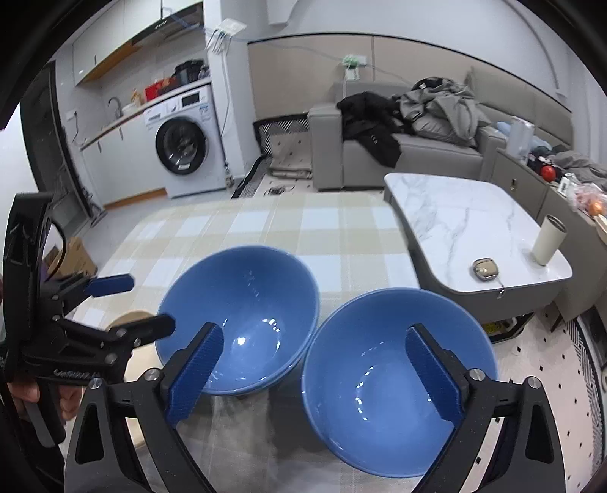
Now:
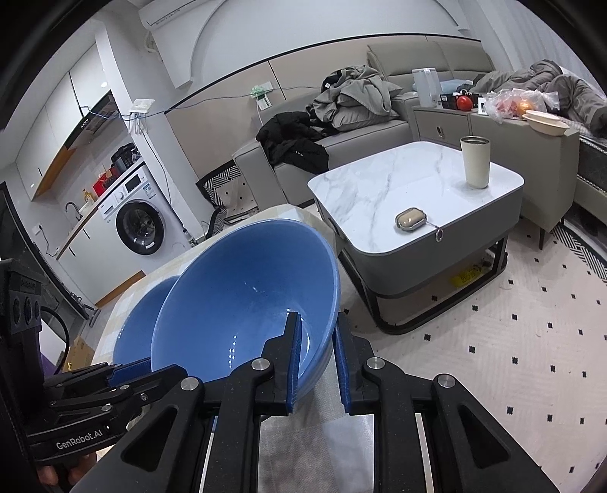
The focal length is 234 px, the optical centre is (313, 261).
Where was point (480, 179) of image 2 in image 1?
[545, 257]
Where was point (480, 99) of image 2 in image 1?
[564, 179]
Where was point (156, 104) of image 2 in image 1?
[245, 31]
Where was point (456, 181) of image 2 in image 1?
[523, 246]
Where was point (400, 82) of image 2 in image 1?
[488, 115]
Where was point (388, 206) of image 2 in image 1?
[464, 243]
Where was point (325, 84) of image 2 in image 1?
[420, 84]
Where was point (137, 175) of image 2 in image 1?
[197, 93]
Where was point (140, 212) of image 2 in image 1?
[184, 130]
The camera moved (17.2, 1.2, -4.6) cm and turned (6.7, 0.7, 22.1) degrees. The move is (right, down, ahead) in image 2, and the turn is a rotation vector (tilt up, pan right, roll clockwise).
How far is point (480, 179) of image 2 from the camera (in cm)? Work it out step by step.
Same point in image 1: (545, 257)
Lens distortion: too large to triangulate
Depth ~ 50.3 cm
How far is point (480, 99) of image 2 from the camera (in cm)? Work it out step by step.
Same point in image 1: (564, 179)
Lens distortion: too large to triangulate
Depth ~ 61.3 cm
